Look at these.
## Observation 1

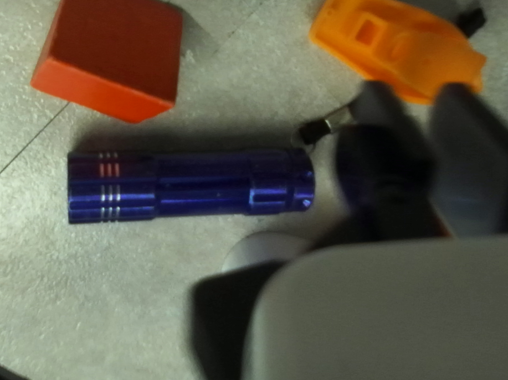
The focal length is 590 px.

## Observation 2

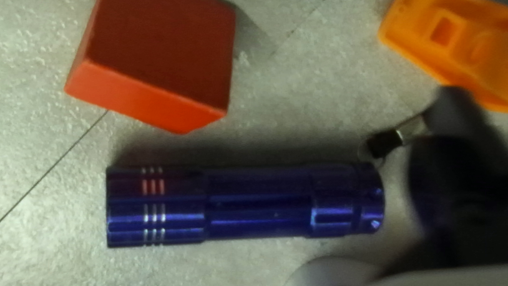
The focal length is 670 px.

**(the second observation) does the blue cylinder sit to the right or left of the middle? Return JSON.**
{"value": "left"}

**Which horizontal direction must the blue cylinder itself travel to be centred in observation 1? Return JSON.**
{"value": "right"}

